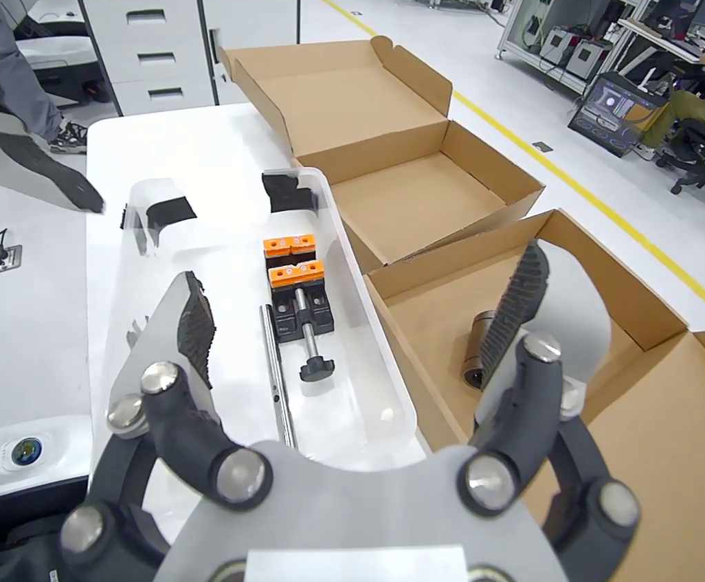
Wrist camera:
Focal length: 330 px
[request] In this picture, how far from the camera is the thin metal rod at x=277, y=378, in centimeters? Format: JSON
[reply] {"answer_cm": 32.8}
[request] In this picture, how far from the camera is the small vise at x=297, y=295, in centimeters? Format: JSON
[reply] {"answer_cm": 35.7}
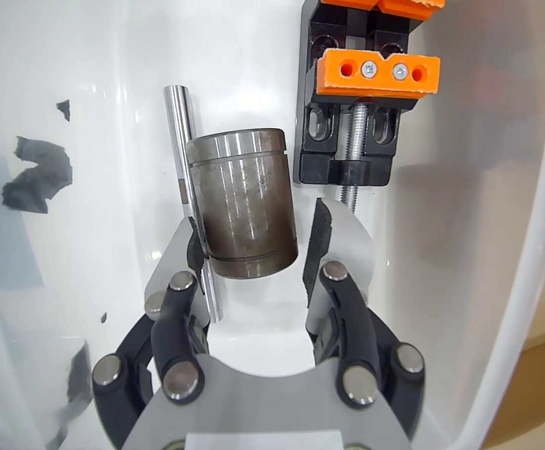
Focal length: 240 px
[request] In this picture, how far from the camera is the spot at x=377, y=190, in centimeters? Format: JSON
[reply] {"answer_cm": 16.4}
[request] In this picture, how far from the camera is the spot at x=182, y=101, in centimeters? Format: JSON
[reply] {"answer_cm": 13.9}
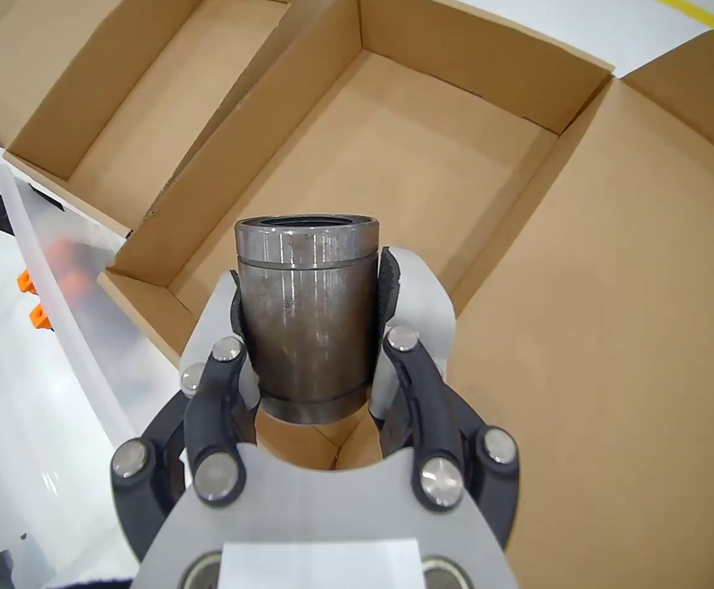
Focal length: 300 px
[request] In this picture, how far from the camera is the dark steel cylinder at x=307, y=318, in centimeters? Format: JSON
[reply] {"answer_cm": 9.4}
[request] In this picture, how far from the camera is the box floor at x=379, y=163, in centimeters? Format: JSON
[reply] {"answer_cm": 25.7}
